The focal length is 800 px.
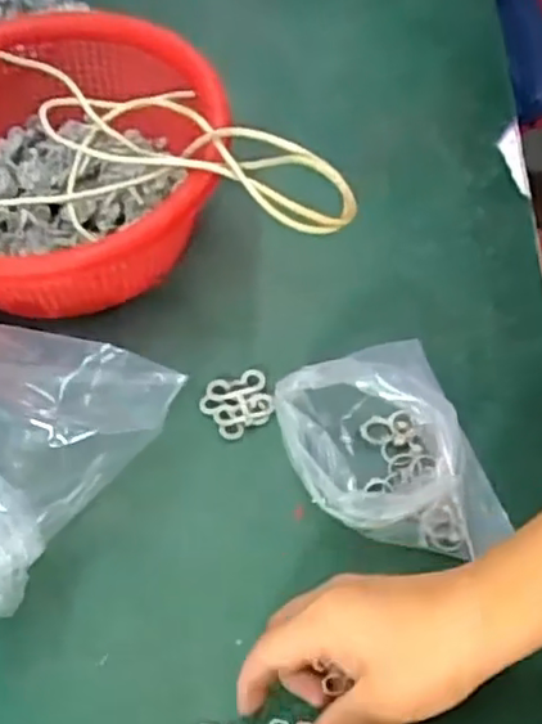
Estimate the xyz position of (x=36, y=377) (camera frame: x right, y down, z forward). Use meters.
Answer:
(-0.130, 0.009, 0.442)

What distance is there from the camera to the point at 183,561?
433 millimetres

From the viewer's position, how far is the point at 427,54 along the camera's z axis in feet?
2.136

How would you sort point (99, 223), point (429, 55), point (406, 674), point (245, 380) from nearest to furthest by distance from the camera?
point (406, 674), point (245, 380), point (99, 223), point (429, 55)

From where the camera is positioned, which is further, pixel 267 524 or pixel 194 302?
pixel 194 302

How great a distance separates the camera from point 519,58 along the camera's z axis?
916mm

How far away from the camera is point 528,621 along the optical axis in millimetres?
321

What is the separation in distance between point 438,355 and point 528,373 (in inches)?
2.14

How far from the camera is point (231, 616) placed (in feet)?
1.357

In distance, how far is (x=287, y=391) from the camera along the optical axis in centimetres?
44.1

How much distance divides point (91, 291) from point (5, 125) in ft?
0.590

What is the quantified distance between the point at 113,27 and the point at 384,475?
0.352m

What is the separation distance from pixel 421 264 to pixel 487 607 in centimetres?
28.1

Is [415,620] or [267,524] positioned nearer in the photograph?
[415,620]

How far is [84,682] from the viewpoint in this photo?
0.394 metres

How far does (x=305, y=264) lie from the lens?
0.556 m

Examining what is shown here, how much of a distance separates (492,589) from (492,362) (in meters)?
0.206

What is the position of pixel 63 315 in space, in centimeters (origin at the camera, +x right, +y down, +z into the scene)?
(-13.4, -2.8, 52.3)

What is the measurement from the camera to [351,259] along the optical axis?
55.4cm

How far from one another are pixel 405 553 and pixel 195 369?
0.175m

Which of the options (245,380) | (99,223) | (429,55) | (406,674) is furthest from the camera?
(429,55)

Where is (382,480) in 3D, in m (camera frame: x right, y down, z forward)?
(0.064, 0.069, 0.458)

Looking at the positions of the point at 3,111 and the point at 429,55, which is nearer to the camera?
the point at 3,111
